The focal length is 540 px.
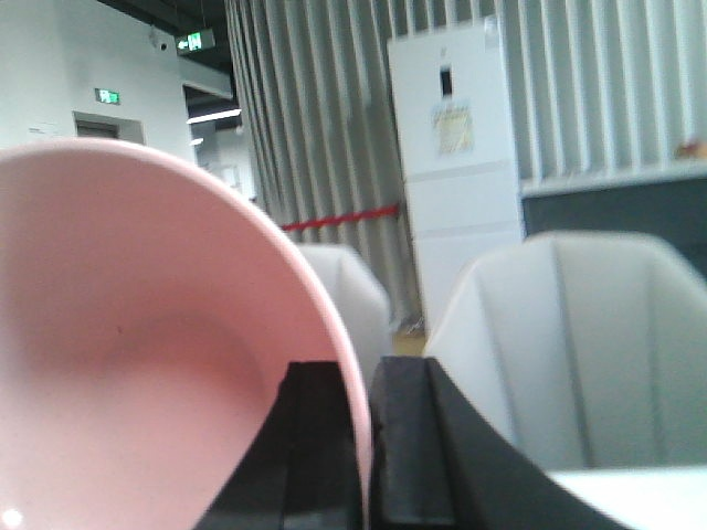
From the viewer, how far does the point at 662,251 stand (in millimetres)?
885

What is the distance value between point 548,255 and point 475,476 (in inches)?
37.84

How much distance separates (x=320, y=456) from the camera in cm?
8.2

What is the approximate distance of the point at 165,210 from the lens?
128 millimetres

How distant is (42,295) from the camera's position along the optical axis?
147 mm

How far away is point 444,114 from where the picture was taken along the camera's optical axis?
2.788m

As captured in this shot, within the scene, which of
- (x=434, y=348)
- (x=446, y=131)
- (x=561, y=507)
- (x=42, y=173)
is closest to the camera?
(x=561, y=507)

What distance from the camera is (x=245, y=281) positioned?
0.137 meters

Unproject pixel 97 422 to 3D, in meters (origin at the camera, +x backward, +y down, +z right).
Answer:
(-0.158, 0.049, -0.073)

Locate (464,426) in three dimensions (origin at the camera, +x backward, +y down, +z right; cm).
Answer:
(-8.3, 2.7, 1.7)

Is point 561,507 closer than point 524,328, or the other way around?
point 561,507

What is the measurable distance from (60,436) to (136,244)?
62mm

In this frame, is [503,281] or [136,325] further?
[503,281]

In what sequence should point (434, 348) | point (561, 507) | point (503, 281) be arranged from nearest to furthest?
1. point (561, 507)
2. point (434, 348)
3. point (503, 281)

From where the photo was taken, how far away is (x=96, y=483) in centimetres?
15.4

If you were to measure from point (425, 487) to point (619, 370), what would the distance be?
36.68 inches

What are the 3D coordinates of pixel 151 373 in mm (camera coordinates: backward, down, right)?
(-158, 35, -58)

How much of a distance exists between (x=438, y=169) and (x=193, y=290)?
2.779 meters

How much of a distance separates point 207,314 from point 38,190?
0.171ft

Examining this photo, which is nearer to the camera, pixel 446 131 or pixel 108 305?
pixel 108 305

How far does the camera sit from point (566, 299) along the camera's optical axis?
0.949 m

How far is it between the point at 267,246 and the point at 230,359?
0.180 ft

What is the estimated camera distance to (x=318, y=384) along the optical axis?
0.100 meters
